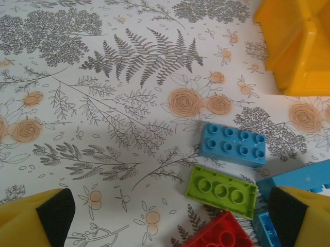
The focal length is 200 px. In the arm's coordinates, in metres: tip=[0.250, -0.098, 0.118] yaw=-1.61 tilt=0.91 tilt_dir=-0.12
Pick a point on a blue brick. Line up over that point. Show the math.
Blue brick: pixel (232, 145)
Spot straight below the gripper: (159, 209)
Error right in the picture ≈ 0.070 m
Error up in the picture ≈ 0.056 m
Picture right, in the arm's axes = (cos(yaw), sin(yaw)) = (cos(-1.61), sin(-1.61)) = (-0.039, -0.999)
Picture up, in the arm's axes = (-sin(yaw), cos(yaw)) = (0.999, -0.039)
Move = error right × picture right + error up × picture up = 0.070 × (-0.039, -0.999) + 0.056 × (0.999, -0.039) = (0.053, -0.072) m
Target = tip + move = (0.250, -0.098) + (0.053, -0.072) = (0.303, -0.170) m
Length of the move = √(0.053² + (-0.072)²) = 0.089 m
Lined up before moving (within 0.02 m)? 0.089 ≥ 0.02, so no
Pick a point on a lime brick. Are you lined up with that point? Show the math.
Lime brick: pixel (222, 191)
Spot straight below the gripper: (159, 209)
Error right in the picture ≈ 0.059 m
Error up in the picture ≈ 0.014 m
Picture right, in the arm's axes = (cos(yaw), sin(yaw)) = (cos(-1.61), sin(-1.61)) = (-0.039, -0.999)
Picture up, in the arm's axes = (-sin(yaw), cos(yaw)) = (0.999, -0.039)
Move = error right × picture right + error up × picture up = 0.059 × (-0.039, -0.999) + 0.014 × (0.999, -0.039) = (0.012, -0.059) m
Target = tip + move = (0.250, -0.098) + (0.012, -0.059) = (0.262, -0.157) m
Length of the move = √(0.012² + (-0.059)²) = 0.060 m
Lined up (within 0.02 m)? 0.060 ≥ 0.02, so no
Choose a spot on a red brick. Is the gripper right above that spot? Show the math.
Red brick: pixel (219, 237)
Spot straight below the gripper: (159, 209)
Error right in the picture ≈ 0.048 m
Error up in the picture ≈ -0.023 m
Picture right, in the arm's axes = (cos(yaw), sin(yaw)) = (cos(-1.61), sin(-1.61)) = (-0.039, -0.999)
Picture up, in the arm's axes = (-sin(yaw), cos(yaw)) = (0.999, -0.039)
Move = error right × picture right + error up × picture up = 0.048 × (-0.039, -0.999) + (-0.023) × (0.999, -0.039) = (-0.025, -0.047) m
Target = tip + move = (0.250, -0.098) + (-0.025, -0.047) = (0.225, -0.145) m
Length of the move = √((-0.025)² + (-0.047)²) = 0.053 m
Lined up (within 0.02 m)? 0.053 ≥ 0.02, so no
